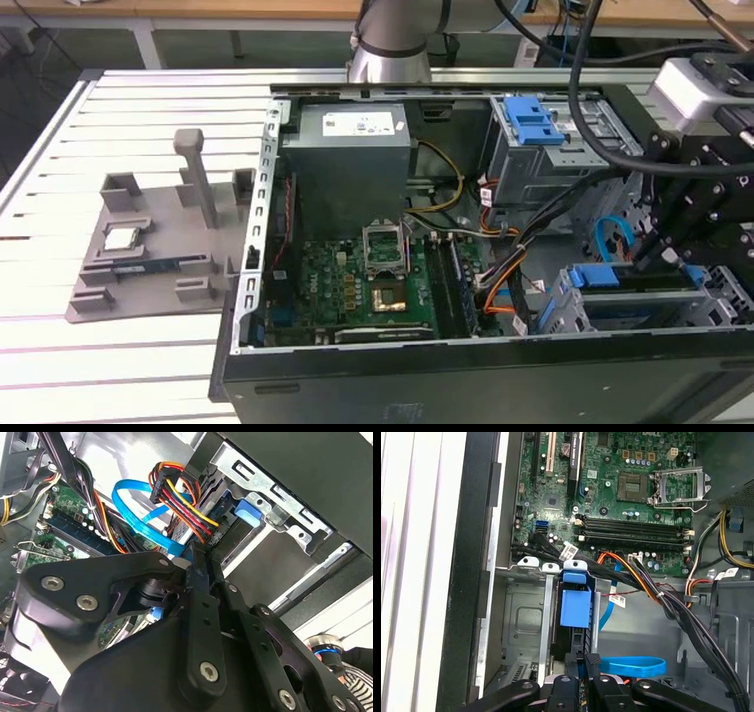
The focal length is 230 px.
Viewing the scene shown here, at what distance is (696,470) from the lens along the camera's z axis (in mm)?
306

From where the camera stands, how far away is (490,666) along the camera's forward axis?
0.788 ft

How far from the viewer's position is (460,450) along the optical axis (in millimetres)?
335

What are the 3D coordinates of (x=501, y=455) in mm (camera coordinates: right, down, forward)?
(-46, -85, 162)

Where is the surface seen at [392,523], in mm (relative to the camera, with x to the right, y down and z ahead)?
(-247, -74, 323)

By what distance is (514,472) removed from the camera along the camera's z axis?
29.1 cm

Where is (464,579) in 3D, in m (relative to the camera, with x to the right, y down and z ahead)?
(-0.066, 0.003, 0.149)

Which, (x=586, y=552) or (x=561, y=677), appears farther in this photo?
(x=586, y=552)

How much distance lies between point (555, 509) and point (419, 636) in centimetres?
25.5

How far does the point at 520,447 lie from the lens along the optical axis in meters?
0.31

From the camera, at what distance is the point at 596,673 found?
12.8 cm

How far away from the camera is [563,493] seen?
0.32 metres

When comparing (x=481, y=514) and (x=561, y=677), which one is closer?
(x=561, y=677)

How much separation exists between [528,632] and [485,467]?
220mm

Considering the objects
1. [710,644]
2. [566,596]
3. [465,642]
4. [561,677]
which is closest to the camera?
[561,677]

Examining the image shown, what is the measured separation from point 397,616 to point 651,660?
12.93 inches

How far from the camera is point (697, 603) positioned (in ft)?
0.93

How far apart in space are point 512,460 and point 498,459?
0.425ft

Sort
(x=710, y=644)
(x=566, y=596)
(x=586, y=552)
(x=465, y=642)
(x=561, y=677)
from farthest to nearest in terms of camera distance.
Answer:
(x=586, y=552), (x=710, y=644), (x=566, y=596), (x=465, y=642), (x=561, y=677)

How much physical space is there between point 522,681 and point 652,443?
0.35 m

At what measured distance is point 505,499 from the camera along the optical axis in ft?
0.85

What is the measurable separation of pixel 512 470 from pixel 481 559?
17.4 cm

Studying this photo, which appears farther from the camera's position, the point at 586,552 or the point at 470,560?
the point at 586,552
